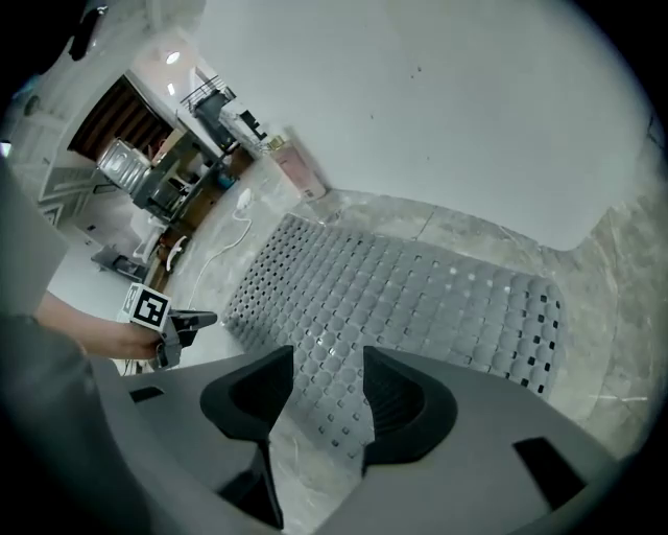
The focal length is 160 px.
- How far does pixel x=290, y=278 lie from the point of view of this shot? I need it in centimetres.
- 34.6 cm
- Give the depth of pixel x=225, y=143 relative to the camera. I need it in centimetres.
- 176.1 cm
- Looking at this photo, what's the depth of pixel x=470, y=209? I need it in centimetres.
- 20.8 cm
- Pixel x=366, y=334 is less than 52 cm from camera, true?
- Yes
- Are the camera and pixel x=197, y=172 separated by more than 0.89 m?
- Yes
